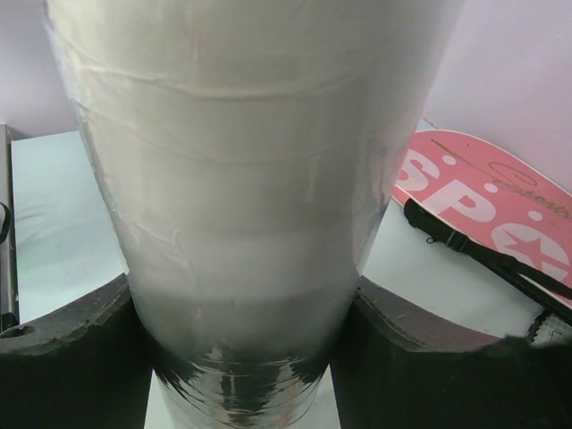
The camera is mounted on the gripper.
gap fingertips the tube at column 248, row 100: 4.1 in
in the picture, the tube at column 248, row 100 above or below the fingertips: above
